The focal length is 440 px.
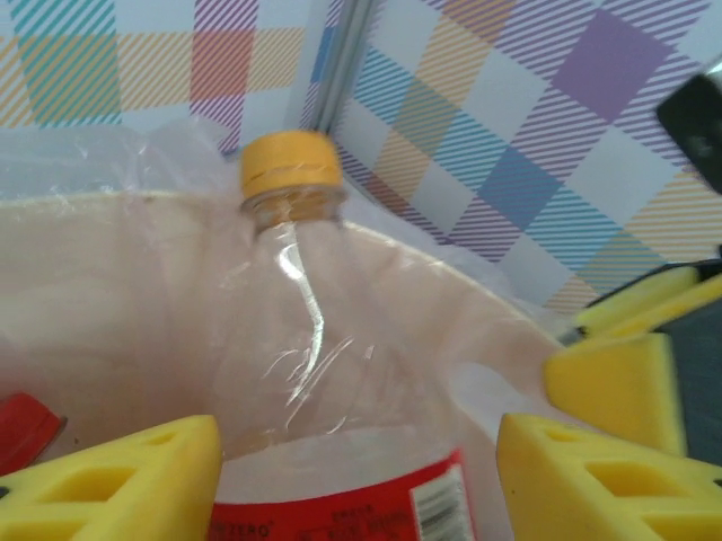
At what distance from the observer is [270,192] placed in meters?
0.119

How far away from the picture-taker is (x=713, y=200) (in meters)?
0.472

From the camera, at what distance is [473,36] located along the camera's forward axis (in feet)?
1.869

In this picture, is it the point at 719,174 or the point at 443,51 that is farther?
the point at 443,51

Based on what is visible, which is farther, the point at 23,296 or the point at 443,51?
the point at 443,51

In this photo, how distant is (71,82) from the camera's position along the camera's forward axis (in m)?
0.443

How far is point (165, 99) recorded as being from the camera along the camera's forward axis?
1.746 ft

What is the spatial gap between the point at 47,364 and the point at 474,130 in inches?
23.15

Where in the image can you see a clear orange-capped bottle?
(327, 371)

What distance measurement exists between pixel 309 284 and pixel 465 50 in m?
0.578

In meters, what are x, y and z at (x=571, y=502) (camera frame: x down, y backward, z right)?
(0.033, -0.064, 0.031)

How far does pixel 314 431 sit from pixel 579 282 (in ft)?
1.945

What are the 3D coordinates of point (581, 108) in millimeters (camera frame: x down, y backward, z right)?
(-194, -521, 269)

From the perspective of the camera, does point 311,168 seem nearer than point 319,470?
No

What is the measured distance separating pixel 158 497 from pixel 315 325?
0.051 meters

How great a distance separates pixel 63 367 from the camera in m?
0.151

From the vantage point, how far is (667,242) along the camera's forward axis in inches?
20.23

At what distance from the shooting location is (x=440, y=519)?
0.093m
